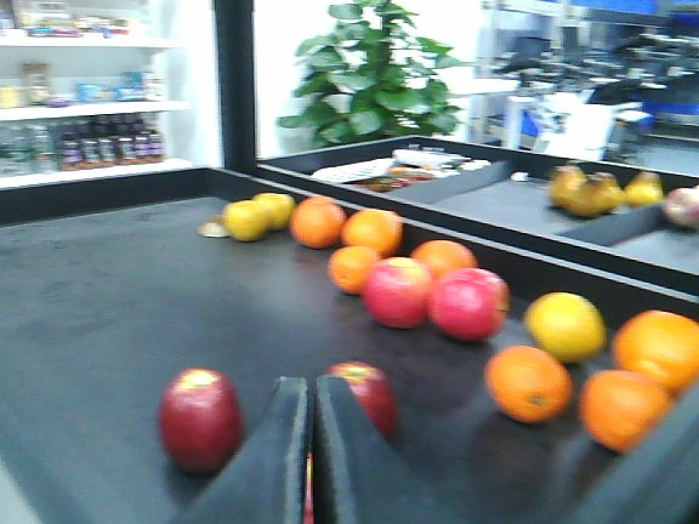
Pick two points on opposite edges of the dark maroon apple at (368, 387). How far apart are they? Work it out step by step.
Actual size ≈ 6.9 cm
Opposite edges: (346, 362), (397, 420)
Apparent size = sqrt((397 - 346)^2 + (420 - 362)^2) = 77 px
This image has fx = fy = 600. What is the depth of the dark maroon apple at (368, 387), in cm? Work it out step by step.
Depth = focal length * actual size / apparent size = 600 * 6.9 / 77 = 53.8 cm
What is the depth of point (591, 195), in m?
1.30
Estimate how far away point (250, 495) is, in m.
0.08
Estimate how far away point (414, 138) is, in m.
1.98
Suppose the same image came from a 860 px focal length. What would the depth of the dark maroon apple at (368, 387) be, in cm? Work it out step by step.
Depth = focal length * actual size / apparent size = 860 * 6.9 / 77 = 77.1 cm
